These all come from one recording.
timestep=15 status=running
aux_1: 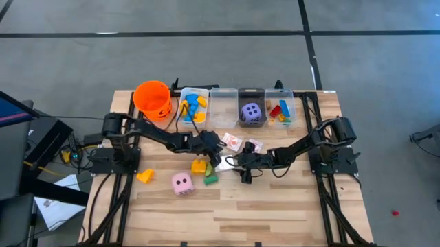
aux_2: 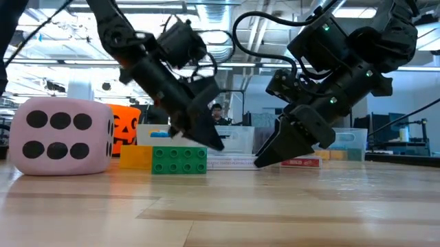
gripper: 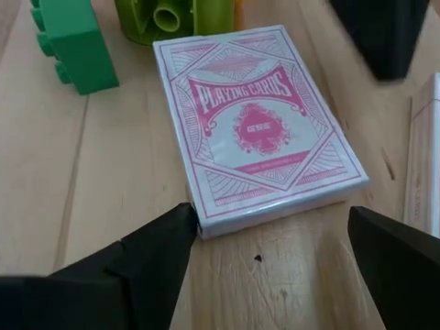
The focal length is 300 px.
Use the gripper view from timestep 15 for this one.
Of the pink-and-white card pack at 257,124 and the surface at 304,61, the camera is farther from the surface at 304,61.
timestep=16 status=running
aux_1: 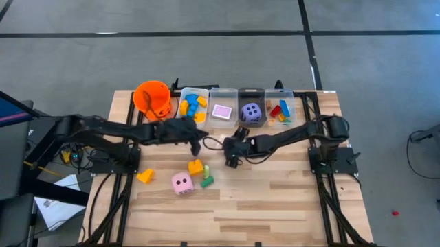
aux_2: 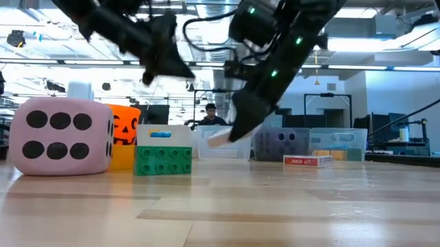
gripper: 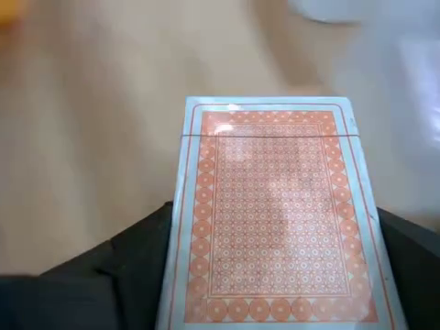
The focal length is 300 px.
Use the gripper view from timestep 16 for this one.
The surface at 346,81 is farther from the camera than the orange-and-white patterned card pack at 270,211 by 11.9 centimeters.
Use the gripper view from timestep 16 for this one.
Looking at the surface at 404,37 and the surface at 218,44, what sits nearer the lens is the surface at 218,44.
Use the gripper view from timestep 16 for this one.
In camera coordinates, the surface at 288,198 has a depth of 9.2 centimeters.
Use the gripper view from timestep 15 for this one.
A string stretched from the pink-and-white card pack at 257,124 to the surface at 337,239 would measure 5.6 centimeters.
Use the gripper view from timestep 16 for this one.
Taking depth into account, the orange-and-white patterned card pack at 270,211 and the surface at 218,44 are 13.7 centimeters apart.
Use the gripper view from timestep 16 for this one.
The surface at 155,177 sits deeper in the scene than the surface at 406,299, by 8.4 centimeters.
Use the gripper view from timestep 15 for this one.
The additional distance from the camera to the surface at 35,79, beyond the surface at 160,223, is 6.1 centimeters.
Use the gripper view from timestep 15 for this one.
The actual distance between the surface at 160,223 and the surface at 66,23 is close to 9.3 centimeters.
